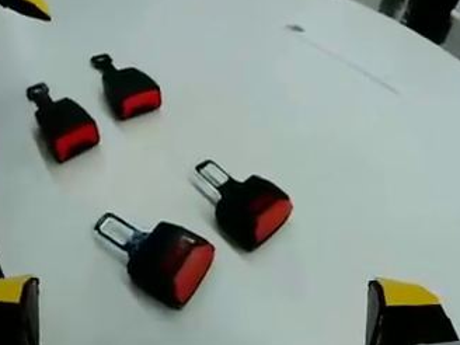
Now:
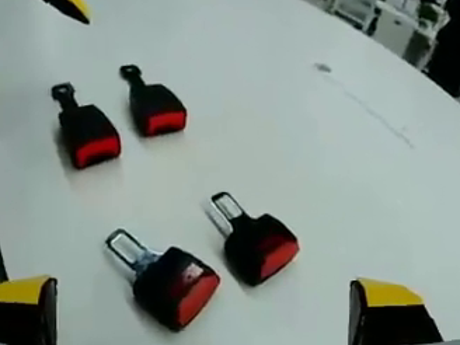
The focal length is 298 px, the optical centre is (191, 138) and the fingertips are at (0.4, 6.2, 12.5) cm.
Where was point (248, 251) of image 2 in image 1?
[240, 216]
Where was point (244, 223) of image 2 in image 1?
[232, 188]
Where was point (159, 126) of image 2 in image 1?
[134, 108]
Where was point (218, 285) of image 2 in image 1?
[213, 254]
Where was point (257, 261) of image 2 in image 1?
[250, 225]
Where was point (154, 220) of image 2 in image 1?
[141, 199]
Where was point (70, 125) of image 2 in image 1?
[47, 121]
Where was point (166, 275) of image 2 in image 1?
[159, 252]
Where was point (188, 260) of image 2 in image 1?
[179, 233]
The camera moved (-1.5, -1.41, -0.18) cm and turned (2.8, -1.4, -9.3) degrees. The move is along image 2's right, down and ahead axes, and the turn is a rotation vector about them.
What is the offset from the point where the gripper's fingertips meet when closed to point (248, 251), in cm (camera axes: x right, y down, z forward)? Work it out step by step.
Same point in image 1: (240, 216)
Lens distortion: too large to triangulate
Depth by eye: about 22.2 cm
Right of the camera: about 4.6 cm
Down from the camera: about 9.0 cm
Offset = (right, down, depth) - fingertips = (4.6, 9.0, 22.2) - (0.4, 6.2, 12.5) = (4.2, 2.8, 9.7) cm
Is that point where the fingertips would close? no
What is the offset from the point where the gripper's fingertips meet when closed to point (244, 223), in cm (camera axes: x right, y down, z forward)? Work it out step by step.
Same point in image 1: (232, 188)
Lens distortion: too large to triangulate
Depth by eye: about 24.5 cm
Right of the camera: about 4.5 cm
Down from the camera: about 7.3 cm
Offset = (right, down, depth) - fingertips = (4.5, 7.3, 24.5) - (0.4, 6.2, 12.5) = (4.1, 1.1, 12.0) cm
Is that point where the fingertips would close? no
